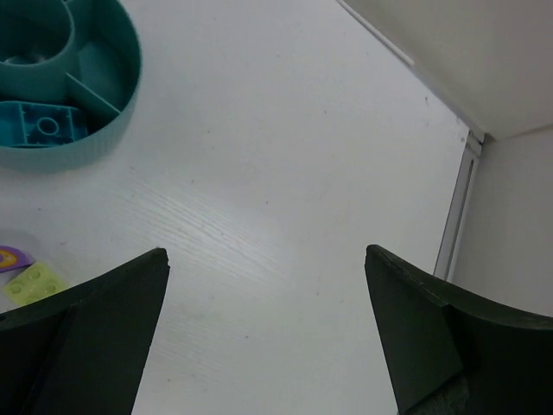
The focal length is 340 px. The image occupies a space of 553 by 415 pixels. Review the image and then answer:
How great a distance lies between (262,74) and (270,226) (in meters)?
0.184

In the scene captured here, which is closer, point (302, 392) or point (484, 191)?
point (302, 392)

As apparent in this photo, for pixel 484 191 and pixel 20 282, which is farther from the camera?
pixel 484 191

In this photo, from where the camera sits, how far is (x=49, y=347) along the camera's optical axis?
7.2 cm

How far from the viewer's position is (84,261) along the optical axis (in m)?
0.300

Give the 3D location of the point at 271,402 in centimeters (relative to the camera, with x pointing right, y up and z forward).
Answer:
(-0.7, -20.5, 36.1)

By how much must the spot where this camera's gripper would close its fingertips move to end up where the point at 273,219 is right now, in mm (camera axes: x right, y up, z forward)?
(0, 9, 244)

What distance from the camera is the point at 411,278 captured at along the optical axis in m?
0.101

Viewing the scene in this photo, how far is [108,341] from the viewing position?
0.097 meters

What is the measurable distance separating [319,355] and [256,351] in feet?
0.267

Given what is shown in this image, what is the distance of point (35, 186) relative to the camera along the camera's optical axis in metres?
0.290

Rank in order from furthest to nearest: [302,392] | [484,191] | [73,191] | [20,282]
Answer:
[484,191]
[302,392]
[73,191]
[20,282]

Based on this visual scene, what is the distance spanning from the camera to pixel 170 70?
0.360 metres

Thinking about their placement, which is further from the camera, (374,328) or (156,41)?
(374,328)

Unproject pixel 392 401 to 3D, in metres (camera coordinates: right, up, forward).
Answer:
(0.148, -0.248, 0.437)

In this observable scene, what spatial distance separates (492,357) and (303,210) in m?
0.354

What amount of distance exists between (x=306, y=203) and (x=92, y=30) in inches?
10.77

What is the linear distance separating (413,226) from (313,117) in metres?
0.218

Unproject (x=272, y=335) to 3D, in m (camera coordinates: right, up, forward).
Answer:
(-0.006, -0.138, 0.372)

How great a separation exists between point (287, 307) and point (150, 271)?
0.908ft

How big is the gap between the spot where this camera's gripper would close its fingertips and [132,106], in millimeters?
179

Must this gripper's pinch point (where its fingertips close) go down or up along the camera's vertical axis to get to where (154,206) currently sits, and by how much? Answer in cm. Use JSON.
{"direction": "up", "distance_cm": 2.3}

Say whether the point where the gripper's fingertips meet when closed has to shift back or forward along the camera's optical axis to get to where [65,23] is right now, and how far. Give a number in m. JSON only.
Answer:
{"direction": "forward", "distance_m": 0.074}

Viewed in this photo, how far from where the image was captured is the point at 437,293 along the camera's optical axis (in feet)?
0.293

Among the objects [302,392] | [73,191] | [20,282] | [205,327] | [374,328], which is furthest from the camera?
[374,328]

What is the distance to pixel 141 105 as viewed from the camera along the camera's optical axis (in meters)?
0.341

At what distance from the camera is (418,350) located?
0.093 metres
